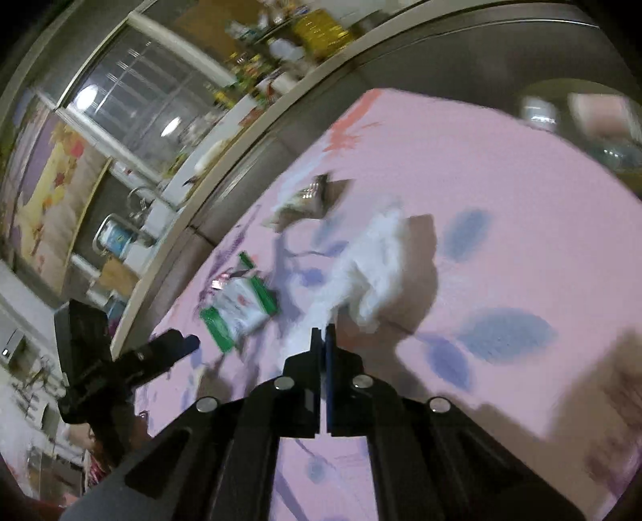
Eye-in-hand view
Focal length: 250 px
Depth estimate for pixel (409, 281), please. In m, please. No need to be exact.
0.14 meters
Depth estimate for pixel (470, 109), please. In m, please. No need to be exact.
0.16 meters
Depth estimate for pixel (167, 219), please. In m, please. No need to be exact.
1.08 meters
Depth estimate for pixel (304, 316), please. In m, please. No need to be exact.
0.19 meters
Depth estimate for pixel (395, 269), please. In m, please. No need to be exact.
0.14 meters
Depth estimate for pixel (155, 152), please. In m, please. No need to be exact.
1.01 meters
